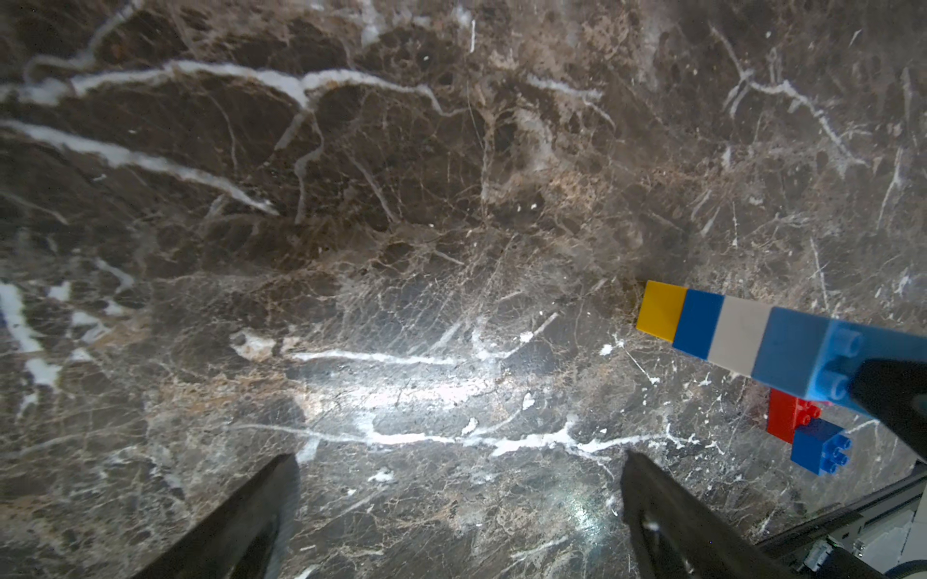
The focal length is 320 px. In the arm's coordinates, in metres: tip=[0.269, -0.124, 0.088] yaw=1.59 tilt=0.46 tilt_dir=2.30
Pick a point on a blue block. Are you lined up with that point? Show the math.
Blue block: pixel (703, 304)
Going straight down, the gripper lands at: (405, 368)
Gap right in the picture ≈ 0.147 m
Gap up in the picture ≈ 0.029 m
Picture right, in the arm's axes = (cos(yaw), sin(yaw)) = (cos(1.59), sin(1.59)) = (-0.019, 1.000)
Picture up, in the arm's axes = (-sin(yaw), cos(yaw)) = (-1.000, -0.019)
Move = gap right × picture right + gap up × picture up = 0.147 × (-0.019, 1.000) + 0.029 × (-1.000, -0.019) = (-0.032, 0.146) m
Target = tip + move = (0.269, -0.124) + (-0.032, 0.146) = (0.237, 0.022) m
Length of the move = √((-0.032)² + 0.146²) = 0.149 m
Lined up (within 0.02 m)? 0.149 ≥ 0.02, so no
